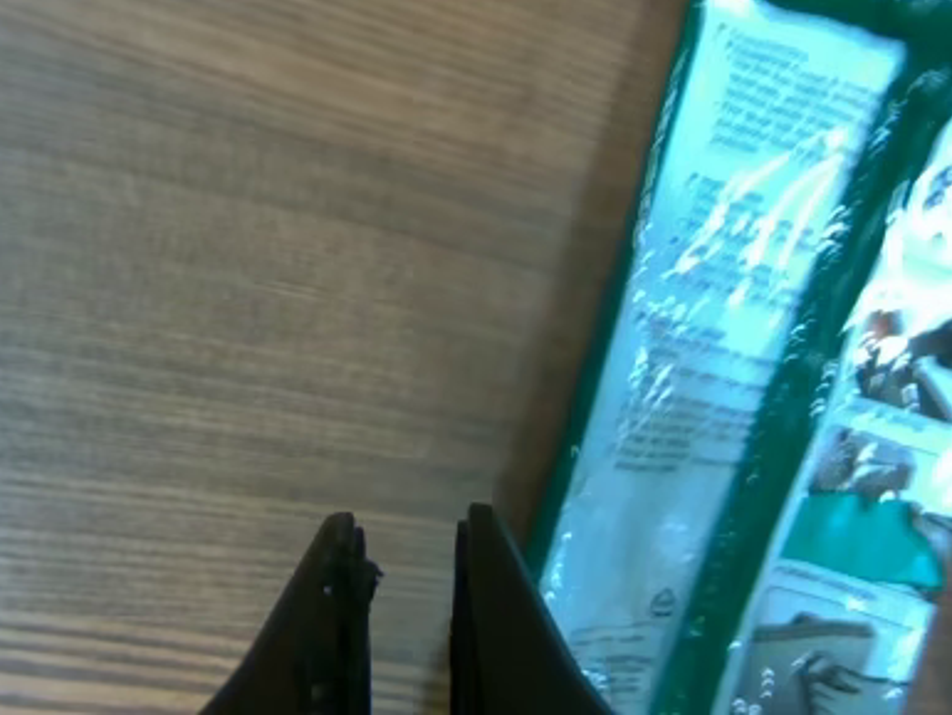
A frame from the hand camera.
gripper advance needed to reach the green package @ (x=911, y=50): 12.8cm
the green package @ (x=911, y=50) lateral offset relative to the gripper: 12.3cm right
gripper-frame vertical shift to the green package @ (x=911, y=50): 3.5cm up
